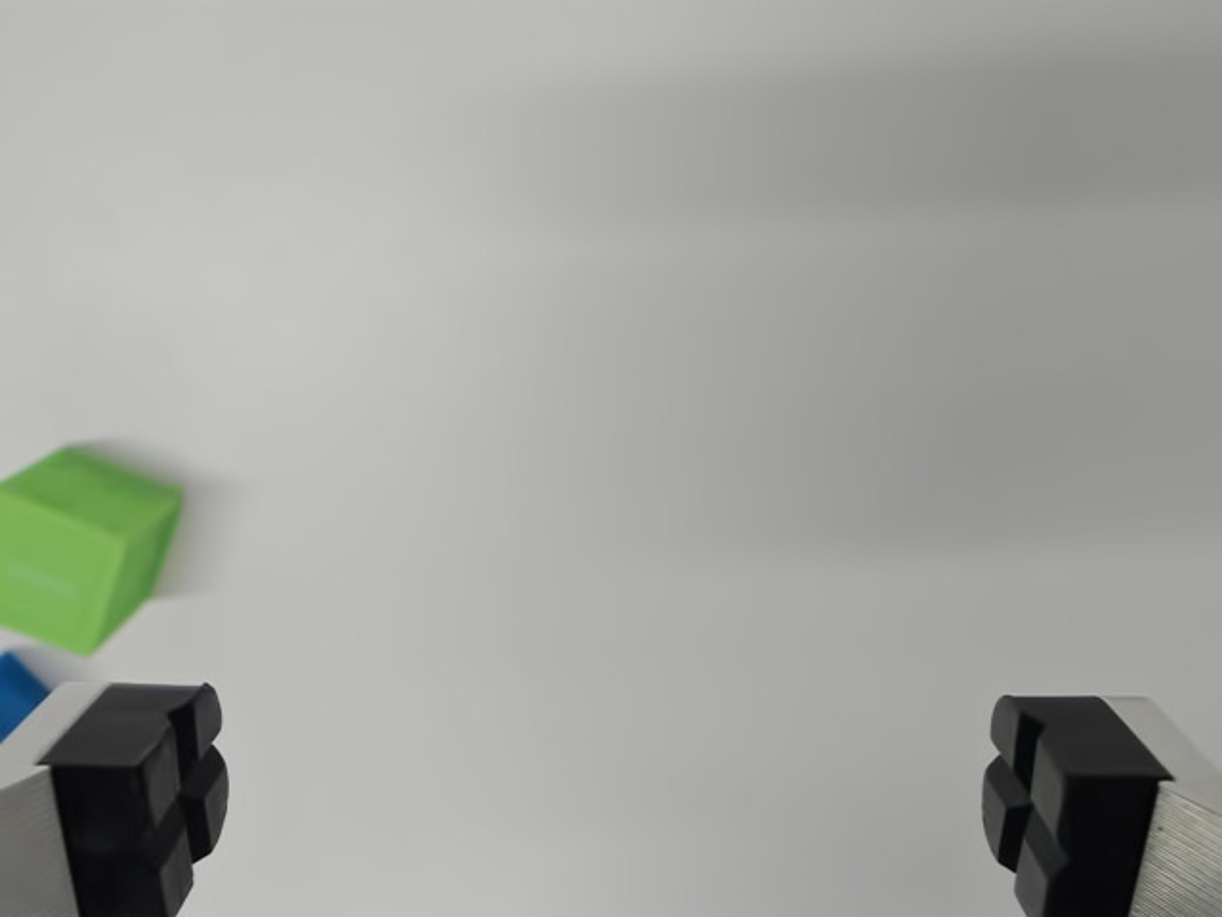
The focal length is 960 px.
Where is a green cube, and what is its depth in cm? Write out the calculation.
Location: (81, 545)
Opposite edges: (40, 641), (105, 457)
Size in pixels = sqrt((105 - 40)^2 + (641 - 457)^2) = 195 px
Real size: about 7.8 cm
Distance = focal length * real size / size in pixels = 960 * 7.8 / 195 = 38.4 cm
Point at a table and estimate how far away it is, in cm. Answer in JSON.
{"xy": [726, 383], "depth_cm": 40.3}
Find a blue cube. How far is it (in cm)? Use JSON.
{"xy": [20, 688], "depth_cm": 43.0}
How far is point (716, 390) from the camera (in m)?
0.40
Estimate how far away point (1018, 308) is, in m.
0.40
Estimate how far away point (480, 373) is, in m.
0.40
